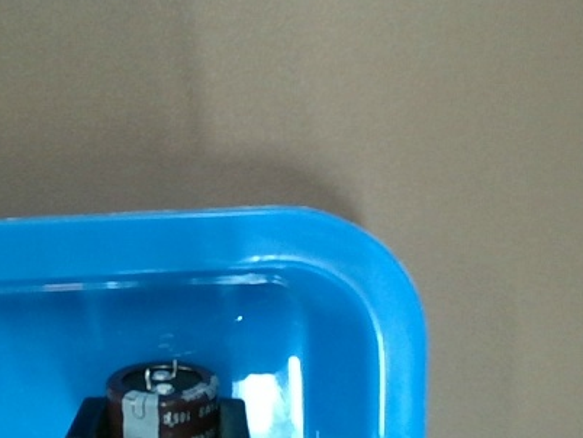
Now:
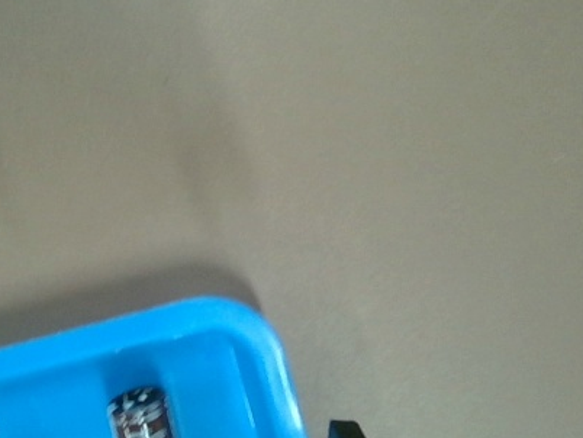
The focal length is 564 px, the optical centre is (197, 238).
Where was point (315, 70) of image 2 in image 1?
out of view
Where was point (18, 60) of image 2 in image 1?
out of view
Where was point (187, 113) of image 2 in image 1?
out of view
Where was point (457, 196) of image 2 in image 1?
out of view
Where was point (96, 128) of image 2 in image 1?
out of view
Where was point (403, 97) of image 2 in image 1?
out of view
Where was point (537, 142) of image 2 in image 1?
out of view
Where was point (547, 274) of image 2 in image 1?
out of view
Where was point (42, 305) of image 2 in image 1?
out of view
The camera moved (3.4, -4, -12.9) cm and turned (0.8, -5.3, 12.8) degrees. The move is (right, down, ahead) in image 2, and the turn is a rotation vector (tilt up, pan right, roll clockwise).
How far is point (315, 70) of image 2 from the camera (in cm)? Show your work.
Same point in image 1: out of view, so can't triangulate
Estimated depth: about 27.1 cm
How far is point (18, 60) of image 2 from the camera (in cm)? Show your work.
Same point in image 1: out of view, so can't triangulate
Estimated depth: about 27.4 cm
